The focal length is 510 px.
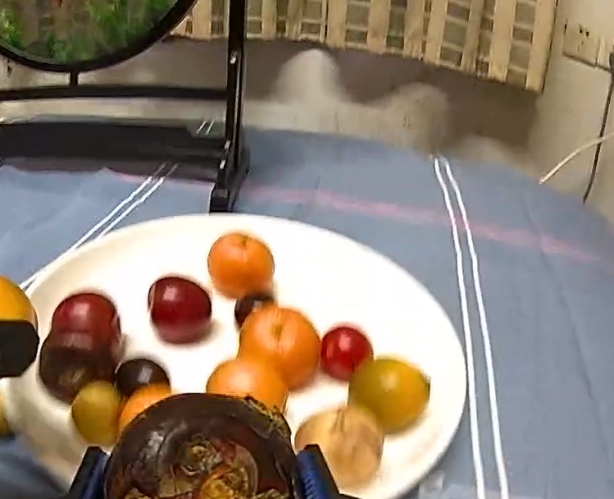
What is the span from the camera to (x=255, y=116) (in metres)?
1.138

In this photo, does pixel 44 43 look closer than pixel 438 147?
Yes

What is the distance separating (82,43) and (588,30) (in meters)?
1.003

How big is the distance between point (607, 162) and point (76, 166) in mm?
1070

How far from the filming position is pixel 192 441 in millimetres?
95

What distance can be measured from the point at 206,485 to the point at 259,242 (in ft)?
0.799

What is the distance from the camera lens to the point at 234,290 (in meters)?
0.323

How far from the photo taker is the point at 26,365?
135 mm

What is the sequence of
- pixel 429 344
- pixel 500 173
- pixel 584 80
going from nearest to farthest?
pixel 429 344
pixel 500 173
pixel 584 80

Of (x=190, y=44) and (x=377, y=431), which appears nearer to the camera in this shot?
(x=377, y=431)

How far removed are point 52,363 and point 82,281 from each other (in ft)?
0.315

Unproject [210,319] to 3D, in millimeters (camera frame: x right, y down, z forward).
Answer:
(-56, 40, 286)

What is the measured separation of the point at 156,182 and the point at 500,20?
745 mm

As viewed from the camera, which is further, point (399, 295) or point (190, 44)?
point (190, 44)

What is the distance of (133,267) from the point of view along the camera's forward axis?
332 millimetres

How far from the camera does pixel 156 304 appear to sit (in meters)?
0.272

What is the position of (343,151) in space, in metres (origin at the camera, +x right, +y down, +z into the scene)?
(0.045, -0.117, 0.597)

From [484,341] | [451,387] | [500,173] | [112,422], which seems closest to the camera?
[112,422]

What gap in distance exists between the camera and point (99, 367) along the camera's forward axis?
0.221 m

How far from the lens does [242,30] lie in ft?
1.432

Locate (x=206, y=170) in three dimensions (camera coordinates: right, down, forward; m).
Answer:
(-0.108, -0.089, 0.547)

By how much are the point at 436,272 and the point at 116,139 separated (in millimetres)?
340

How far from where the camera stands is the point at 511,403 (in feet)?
0.895
